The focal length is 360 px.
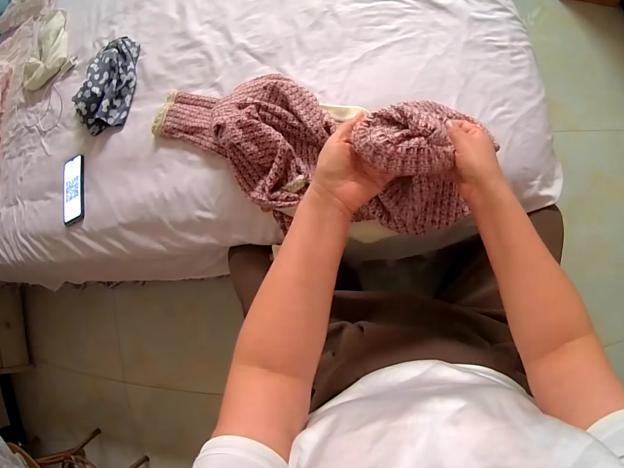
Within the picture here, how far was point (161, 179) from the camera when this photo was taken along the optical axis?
0.670 metres

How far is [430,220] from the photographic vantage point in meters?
0.517

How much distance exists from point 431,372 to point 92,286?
137.5 centimetres

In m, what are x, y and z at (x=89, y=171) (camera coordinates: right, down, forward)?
(-0.545, -0.132, 0.731)

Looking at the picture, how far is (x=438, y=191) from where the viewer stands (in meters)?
0.485

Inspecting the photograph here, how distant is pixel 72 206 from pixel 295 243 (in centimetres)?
65.9

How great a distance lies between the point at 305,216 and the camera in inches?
15.35

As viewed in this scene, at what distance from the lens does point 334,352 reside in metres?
0.535

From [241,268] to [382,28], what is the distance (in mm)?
551

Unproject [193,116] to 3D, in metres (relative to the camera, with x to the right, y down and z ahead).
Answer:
(-0.242, -0.221, 0.652)

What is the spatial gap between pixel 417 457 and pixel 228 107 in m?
0.568

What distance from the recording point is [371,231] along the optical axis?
1.953 feet

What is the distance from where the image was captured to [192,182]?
0.657 metres

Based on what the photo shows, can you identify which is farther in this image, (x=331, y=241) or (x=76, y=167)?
(x=76, y=167)

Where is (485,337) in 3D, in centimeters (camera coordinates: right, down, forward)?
(25.6, 16.4, 48.4)

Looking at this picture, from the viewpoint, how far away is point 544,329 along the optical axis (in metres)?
0.310

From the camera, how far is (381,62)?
60.6 centimetres

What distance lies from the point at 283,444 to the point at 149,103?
0.729 meters

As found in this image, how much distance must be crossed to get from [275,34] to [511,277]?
650mm
